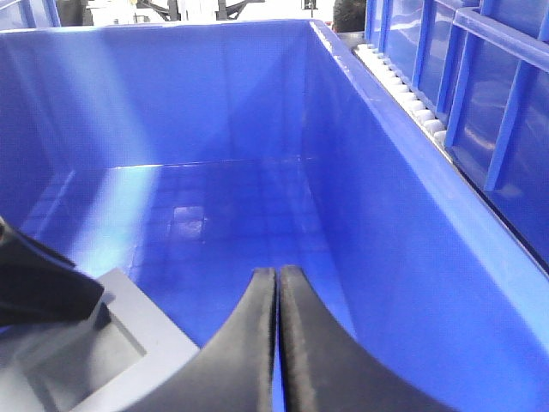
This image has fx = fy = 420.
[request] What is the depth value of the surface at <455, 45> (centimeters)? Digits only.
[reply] 55.0
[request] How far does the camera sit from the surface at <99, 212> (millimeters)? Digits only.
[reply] 466
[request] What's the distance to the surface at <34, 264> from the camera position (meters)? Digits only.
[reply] 0.216
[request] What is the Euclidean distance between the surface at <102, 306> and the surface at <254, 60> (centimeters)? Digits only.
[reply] 32.6
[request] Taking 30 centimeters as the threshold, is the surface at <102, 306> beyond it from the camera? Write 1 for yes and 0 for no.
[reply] 0
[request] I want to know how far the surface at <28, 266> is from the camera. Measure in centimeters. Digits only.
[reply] 21.4
